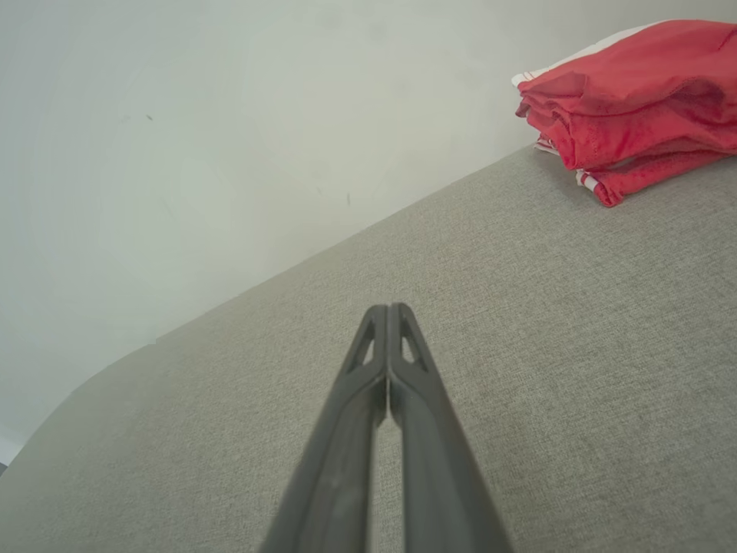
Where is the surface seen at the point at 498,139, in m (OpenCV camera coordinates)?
(0.200, -0.210, 0.578)

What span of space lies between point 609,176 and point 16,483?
59.3cm

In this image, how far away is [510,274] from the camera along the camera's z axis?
0.242 m

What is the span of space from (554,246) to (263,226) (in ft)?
1.725

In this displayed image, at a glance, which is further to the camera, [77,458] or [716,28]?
[77,458]

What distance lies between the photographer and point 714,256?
0.175 metres

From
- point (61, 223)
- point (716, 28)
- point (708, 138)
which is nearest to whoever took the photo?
point (708, 138)

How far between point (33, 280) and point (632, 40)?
3.169 ft

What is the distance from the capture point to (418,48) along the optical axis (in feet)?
1.737

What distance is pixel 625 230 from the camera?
22.1 centimetres

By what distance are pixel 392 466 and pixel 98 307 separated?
0.788m

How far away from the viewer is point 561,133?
24.5cm

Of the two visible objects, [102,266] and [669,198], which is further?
[102,266]

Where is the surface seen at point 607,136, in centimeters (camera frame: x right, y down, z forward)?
(15.0, -8.9, 23.0)

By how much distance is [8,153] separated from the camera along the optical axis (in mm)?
629

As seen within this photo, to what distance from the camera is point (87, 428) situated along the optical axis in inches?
14.99

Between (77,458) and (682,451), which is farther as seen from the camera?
(77,458)

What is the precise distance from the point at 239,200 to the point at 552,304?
561 millimetres

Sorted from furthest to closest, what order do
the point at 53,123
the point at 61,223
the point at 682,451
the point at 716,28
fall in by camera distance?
the point at 61,223 → the point at 53,123 → the point at 716,28 → the point at 682,451

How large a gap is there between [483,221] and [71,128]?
2.093ft

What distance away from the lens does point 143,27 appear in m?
0.539

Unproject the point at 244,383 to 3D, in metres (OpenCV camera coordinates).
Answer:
(-0.096, 0.083, 0.297)

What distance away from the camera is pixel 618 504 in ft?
0.404
